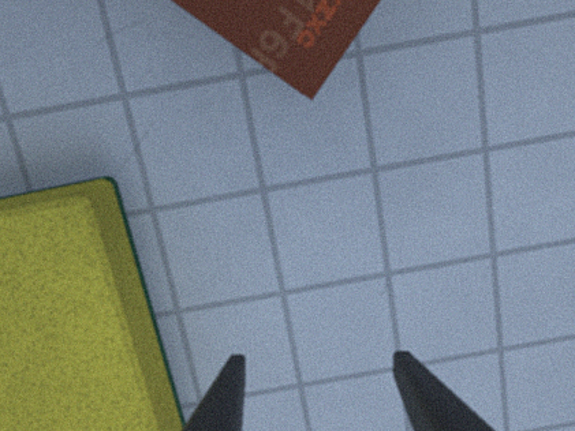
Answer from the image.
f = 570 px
Q1. What is the distance between the camera and the sponge at <32, 348>?
A1. 18 cm

Q2. does the spot at <373, 378> sit closer to the lens than the spot at <48, 355> does
A2. Nope

Q3. So how far away from us is the spot at <508, 343> in this picture?
A3. 23 cm

Q4. What's the distance from my viewpoint to the spot at <387, 87>?
A4. 20 cm

Q5. Which is more close to camera, the spot at <8, 374> or the spot at <241, 244>?
A5. The spot at <8, 374>

Q6. I need to know if the spot at <433, 263> is closer than 50 cm to the camera.
A6. Yep

Q7. how far away is the sponge at <32, 348> from the spot at <373, 378>
A7. 13 cm

